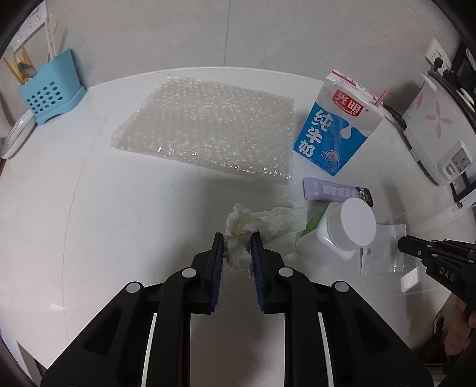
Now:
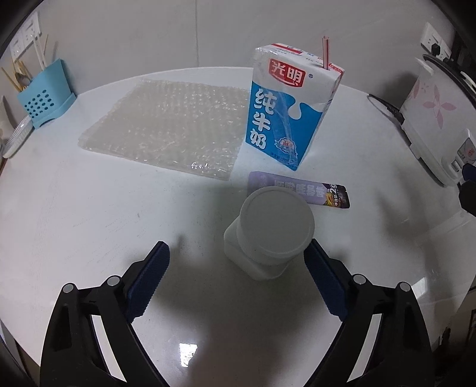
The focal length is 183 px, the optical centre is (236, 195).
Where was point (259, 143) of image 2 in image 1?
[307, 152]
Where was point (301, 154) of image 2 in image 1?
[342, 164]
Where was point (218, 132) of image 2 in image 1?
[268, 139]
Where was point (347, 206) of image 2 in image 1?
[371, 205]
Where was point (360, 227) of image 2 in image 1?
[380, 221]
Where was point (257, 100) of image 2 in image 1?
[316, 118]
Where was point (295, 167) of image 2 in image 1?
[334, 173]
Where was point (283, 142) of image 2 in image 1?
[329, 154]
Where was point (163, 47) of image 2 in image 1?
[190, 43]
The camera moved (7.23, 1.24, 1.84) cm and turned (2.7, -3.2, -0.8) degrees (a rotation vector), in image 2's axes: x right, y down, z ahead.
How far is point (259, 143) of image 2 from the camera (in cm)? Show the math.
Same point in image 1: (307, 152)
Lens distortion: too large to triangulate
Estimated depth ≈ 18.2 cm
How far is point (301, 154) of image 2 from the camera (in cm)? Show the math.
Same point in image 1: (342, 164)
Lens distortion: too large to triangulate
Estimated depth ≈ 15.9 cm
